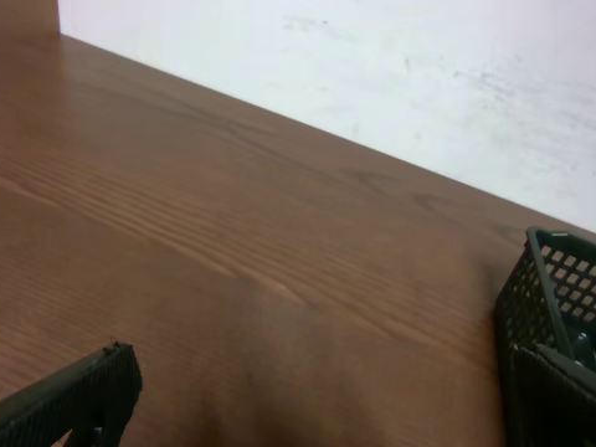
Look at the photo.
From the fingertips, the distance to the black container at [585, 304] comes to 383 millimetres.
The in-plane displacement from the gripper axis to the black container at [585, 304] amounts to 251 millimetres to the right and 165 millimetres down.
